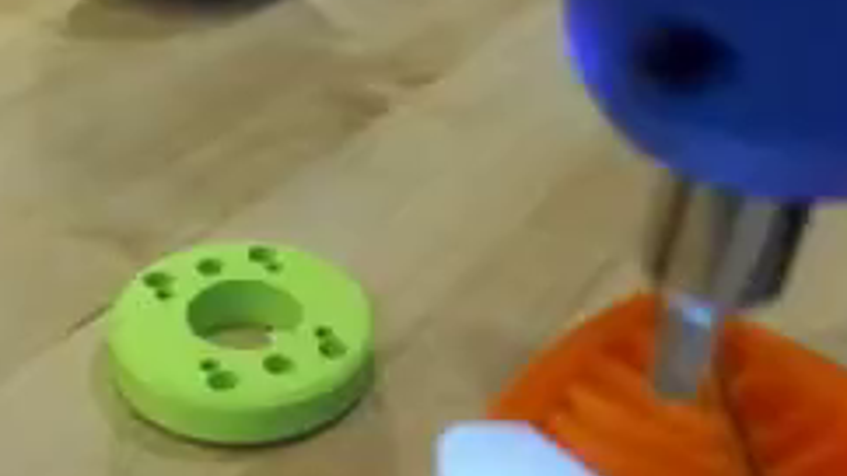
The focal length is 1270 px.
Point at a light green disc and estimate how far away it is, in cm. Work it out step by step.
Pixel: (236, 320)
Opposite edges: (110, 343), (369, 343)
Apparent size = 369 - 110 = 259 px
Physical size ~ 8.4 cm
Distance = focal length * physical size / apparent size = 1270 * 8.4 / 259 = 41.2 cm
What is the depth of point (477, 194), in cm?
53.2
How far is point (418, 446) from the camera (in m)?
0.408
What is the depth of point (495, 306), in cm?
47.1
